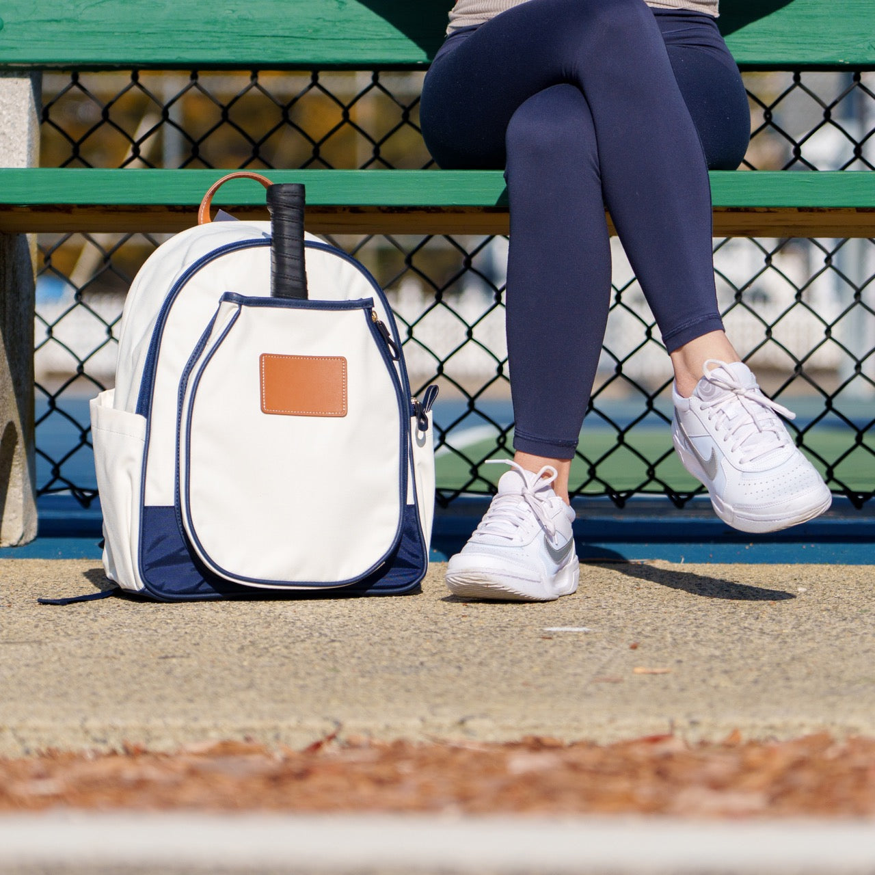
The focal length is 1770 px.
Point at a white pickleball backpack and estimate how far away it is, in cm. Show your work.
Location: (262, 422)
Edge pixels: (231, 174), (284, 587)
Apparent span = √((284 − 231)² + (587 − 174)²) = 416 px
Actual span ≈ 42.6 cm
Depth = focal length × actual span / apparent span = 1770 × 42.6 / 416 = 181.3 cm
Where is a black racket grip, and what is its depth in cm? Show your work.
Location: (287, 240)
Edge pixels: (285, 184), (289, 297)
Apparent span = √((289 − 285)² + (297 − 184)²) = 113 px
Actual span ≈ 11.7 cm
Depth = focal length × actual span / apparent span = 1770 × 11.7 / 113 = 183.3 cm
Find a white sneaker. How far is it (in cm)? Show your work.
Location: (744, 452)
Edge pixels: (697, 385), (796, 523)
Apparent span = √((796 − 697)² + (523 − 385)²) = 170 px
Actual span ≈ 16.5 cm
Depth = focal length × actual span / apparent span = 1770 × 16.5 / 170 = 171.8 cm
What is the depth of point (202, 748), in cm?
134.4
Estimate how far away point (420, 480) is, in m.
1.888
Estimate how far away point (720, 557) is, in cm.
213.3
